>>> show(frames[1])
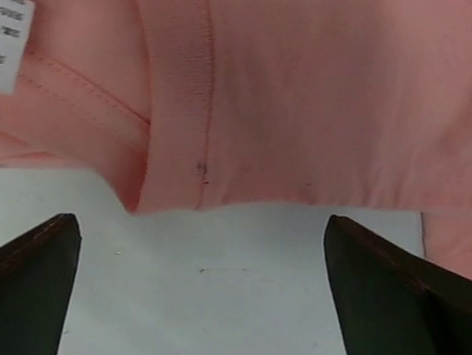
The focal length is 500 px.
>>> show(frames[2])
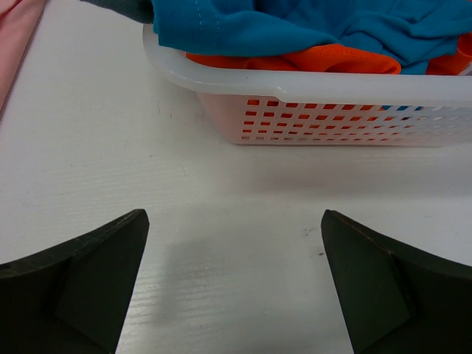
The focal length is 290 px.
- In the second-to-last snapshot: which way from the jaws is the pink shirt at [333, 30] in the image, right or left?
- Right
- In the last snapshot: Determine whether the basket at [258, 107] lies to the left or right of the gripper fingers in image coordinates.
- Right
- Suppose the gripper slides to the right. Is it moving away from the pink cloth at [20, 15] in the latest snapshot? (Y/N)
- Y
